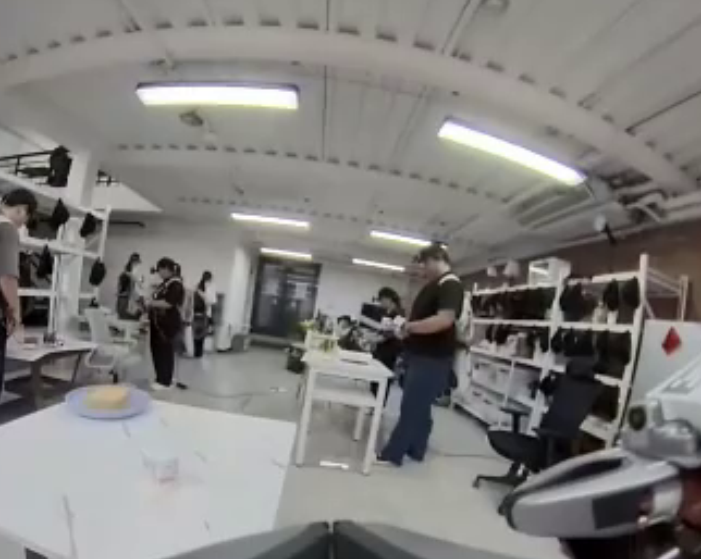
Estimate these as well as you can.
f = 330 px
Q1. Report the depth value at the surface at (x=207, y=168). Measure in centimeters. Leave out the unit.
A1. 421.8

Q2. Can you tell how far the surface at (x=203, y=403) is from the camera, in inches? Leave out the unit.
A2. 120.5

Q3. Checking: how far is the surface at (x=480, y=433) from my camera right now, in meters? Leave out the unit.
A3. 3.611

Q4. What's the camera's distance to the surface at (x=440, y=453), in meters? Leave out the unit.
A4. 2.757

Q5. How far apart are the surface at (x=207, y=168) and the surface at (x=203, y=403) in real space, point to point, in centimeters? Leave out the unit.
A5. 306.6

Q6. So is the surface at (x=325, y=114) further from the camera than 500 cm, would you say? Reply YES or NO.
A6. NO

